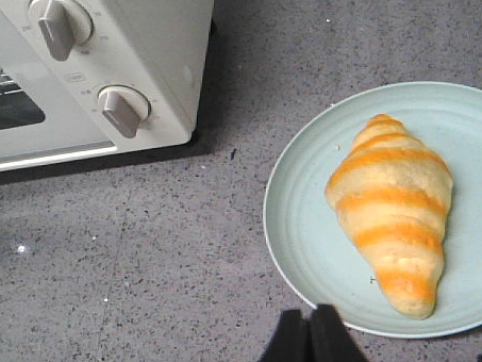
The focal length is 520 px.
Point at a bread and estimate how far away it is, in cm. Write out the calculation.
Pixel: (388, 192)
Endpoints: (355, 245), (453, 183)
Span in pixels = sqrt((453 - 355)^2 + (245 - 183)^2) = 116 px
Physical span: about 7.6 cm
Depth = focal length * physical span / span in pixels = 520 * 7.6 / 116 = 34.1 cm
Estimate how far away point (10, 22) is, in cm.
32.1
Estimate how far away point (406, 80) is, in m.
0.439
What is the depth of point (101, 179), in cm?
45.5
